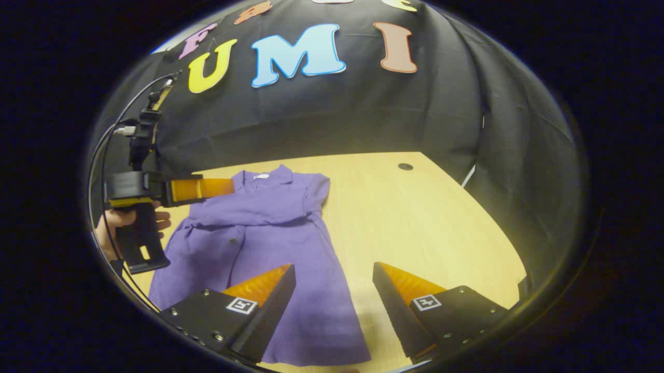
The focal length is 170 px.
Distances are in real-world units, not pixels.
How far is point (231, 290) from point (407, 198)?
35.6 centimetres

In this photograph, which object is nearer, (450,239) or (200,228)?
(450,239)

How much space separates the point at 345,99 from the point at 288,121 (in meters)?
0.219

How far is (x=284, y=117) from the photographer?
0.525 m

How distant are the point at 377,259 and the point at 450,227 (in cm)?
16.3

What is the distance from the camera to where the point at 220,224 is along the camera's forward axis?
0.293m

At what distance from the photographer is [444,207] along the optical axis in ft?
0.978

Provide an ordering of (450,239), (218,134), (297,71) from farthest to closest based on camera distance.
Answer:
1. (218,134)
2. (297,71)
3. (450,239)

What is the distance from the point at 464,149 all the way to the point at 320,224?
66.5cm

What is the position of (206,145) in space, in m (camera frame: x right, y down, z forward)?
(-0.596, -0.239, 0.587)

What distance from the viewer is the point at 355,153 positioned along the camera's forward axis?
2.012 ft

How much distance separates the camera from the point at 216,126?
1.758 feet

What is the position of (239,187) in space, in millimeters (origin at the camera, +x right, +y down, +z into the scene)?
(-296, -13, 471)

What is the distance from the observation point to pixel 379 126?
0.544 metres

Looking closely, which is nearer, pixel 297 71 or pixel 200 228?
pixel 200 228

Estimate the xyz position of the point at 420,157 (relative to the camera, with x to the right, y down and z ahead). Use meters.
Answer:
(0.309, -0.135, 0.523)

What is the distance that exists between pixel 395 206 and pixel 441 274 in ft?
0.593

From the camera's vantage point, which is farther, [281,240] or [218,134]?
[218,134]

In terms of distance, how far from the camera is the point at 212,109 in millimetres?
488

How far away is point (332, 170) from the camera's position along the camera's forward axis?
1.642 feet

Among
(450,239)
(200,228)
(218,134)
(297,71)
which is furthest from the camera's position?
(218,134)

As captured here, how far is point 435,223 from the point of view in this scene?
271 mm

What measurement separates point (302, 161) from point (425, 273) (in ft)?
1.792
